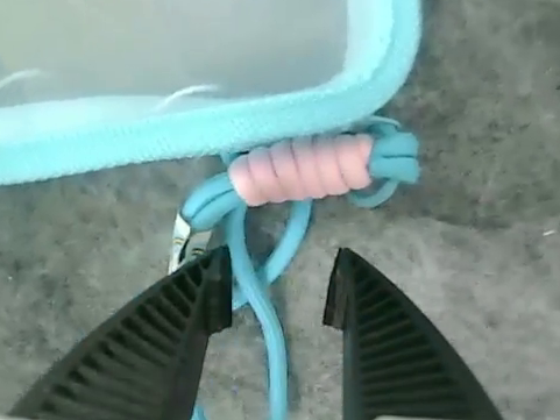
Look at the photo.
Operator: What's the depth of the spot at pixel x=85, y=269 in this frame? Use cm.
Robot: Looks like 16.5 centimeters.
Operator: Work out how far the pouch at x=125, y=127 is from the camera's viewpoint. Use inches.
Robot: It's 5.6 inches away.
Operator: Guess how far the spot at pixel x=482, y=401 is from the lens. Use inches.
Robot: 3.4 inches, roughly.
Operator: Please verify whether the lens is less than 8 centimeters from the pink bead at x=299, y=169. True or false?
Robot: False.
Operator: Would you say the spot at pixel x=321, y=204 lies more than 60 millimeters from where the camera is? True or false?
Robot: True.
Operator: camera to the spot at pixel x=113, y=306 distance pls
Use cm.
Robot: Roughly 16.7 centimeters.
